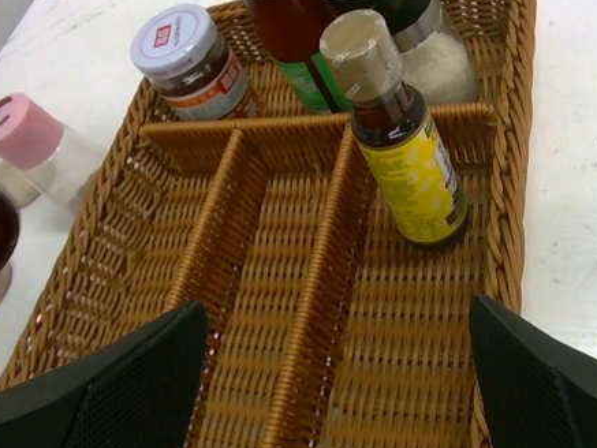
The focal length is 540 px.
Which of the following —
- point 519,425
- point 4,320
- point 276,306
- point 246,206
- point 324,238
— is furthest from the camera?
point 4,320

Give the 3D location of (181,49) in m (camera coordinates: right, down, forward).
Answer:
(-0.076, -0.114, 0.364)

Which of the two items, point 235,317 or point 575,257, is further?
point 235,317

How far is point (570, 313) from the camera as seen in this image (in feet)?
0.91

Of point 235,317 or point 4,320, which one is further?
point 4,320

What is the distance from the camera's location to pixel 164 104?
1.448 ft

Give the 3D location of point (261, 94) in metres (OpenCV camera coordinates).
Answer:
(-0.030, -0.108, 0.461)

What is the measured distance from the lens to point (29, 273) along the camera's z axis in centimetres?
47.8

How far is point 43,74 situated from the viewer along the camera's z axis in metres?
0.64

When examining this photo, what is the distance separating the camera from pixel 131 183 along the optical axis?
1.359 ft

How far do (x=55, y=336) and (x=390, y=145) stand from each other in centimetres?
25.2

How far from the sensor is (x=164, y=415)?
0.386ft

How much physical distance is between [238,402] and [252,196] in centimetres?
14.0

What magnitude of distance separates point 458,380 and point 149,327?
204 mm

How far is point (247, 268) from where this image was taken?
1.227 ft

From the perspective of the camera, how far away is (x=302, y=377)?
274 mm

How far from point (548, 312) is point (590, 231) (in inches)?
2.18

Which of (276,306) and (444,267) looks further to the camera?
(276,306)

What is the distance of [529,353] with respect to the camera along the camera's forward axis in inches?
3.69

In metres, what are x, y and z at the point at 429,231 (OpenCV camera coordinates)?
(0.073, 0.004, 0.295)

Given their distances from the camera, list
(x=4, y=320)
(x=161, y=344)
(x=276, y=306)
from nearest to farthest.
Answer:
1. (x=161, y=344)
2. (x=276, y=306)
3. (x=4, y=320)

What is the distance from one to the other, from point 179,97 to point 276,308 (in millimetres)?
163

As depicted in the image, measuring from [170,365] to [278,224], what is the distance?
0.862 feet
